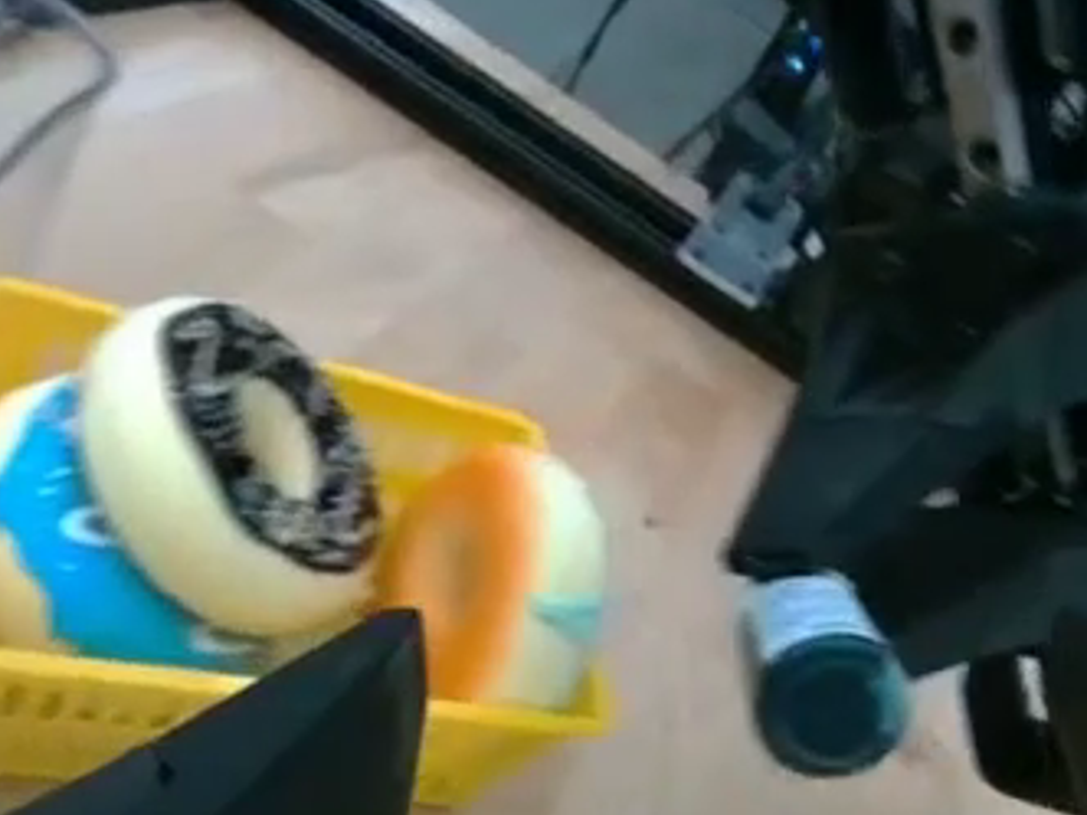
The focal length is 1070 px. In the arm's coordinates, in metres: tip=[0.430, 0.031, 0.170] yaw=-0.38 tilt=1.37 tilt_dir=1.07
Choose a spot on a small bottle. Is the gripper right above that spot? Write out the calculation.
Small bottle: at (829, 682)
Going straight down, the gripper lands: below the image
Gap right in the image ≈ 0.016 m
Gap up in the image ≈ 0.006 m
Image right, in the arm's axes = (cos(yaw), sin(yaw)) = (cos(-0.38), sin(-0.38)) = (0.929, -0.371)
Image up, in the arm's axes = (-sin(yaw), cos(yaw)) = (0.371, 0.929)
Move = gap right × image right + gap up × image up = 0.016 × (0.929, -0.371) + 0.006 × (0.371, 0.929) = (0.017, 0.000) m
Goal = tip + move = (0.430, 0.031) + (0.017, 0.000) = (0.447, 0.031) m
Distance to move = √(0.017² + 0.000²) = 0.017 m
Lined up (within 0.02 m)? 0.017 < 0.02, so yes
